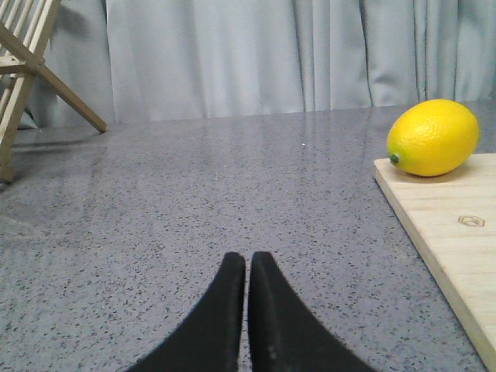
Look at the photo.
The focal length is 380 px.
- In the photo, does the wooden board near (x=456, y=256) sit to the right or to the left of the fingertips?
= right
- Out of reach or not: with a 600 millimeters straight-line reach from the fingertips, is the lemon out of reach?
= no
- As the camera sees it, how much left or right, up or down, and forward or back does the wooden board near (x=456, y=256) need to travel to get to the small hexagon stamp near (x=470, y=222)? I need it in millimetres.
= right by 29, up by 17 and forward by 36
